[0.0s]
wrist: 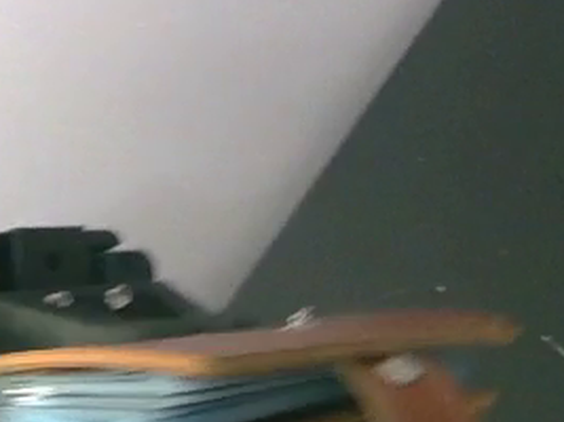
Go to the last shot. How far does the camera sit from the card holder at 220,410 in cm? 14.9cm
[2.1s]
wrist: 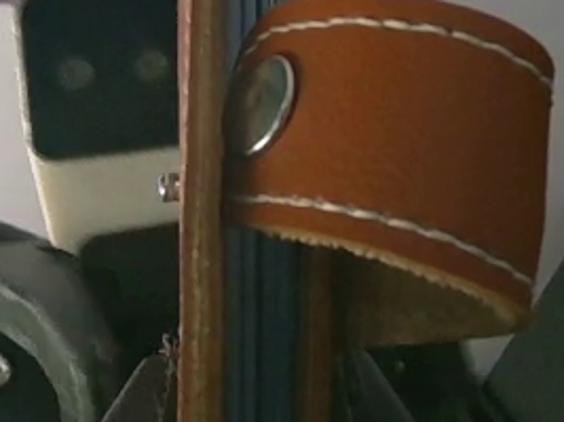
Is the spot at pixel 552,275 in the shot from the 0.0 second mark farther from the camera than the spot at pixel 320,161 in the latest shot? yes
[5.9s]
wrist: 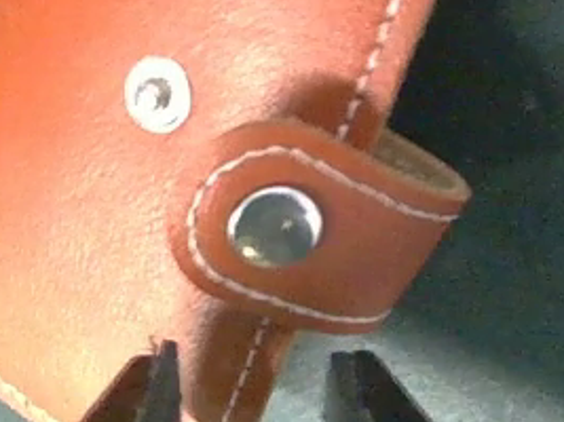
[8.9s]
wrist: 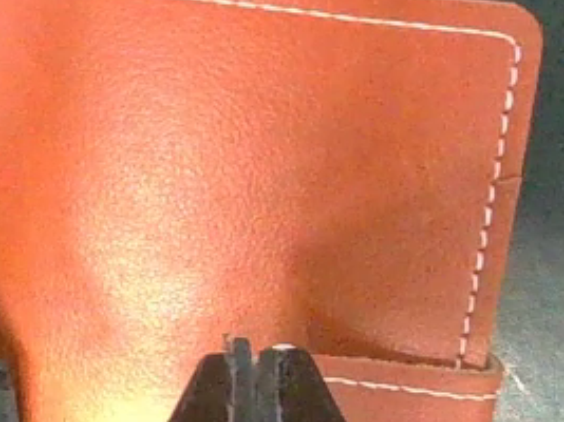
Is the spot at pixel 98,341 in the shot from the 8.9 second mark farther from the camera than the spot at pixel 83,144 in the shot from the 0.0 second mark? no
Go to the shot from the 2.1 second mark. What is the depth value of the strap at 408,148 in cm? 7.4cm
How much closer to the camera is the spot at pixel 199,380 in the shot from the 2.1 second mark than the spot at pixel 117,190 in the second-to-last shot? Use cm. 2.6cm
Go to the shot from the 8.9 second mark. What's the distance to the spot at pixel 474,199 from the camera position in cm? 10.7cm
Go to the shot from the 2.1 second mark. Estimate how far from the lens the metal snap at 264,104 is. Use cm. 7.8cm
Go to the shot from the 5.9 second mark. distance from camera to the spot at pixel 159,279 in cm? 10.0cm
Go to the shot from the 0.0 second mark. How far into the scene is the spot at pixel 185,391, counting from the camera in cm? 14.7cm
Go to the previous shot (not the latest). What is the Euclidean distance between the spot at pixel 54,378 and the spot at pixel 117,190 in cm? 2.9cm
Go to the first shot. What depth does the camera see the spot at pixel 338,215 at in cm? 74.5cm
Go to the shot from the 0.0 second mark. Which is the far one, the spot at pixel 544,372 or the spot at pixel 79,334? the spot at pixel 544,372
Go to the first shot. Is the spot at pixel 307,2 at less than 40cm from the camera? no
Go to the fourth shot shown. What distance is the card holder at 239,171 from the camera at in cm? 10.6cm
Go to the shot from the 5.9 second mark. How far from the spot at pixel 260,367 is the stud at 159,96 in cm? 3.4cm
